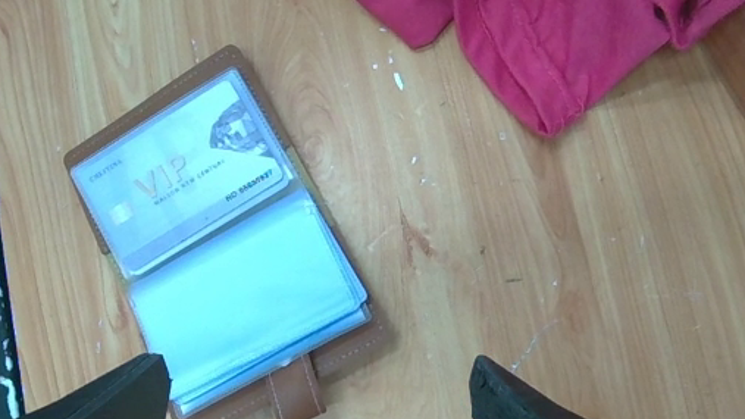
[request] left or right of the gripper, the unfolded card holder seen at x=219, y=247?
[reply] left
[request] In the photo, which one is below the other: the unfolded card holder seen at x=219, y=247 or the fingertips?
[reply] the fingertips
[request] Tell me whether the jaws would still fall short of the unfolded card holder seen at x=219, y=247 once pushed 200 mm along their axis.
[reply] no
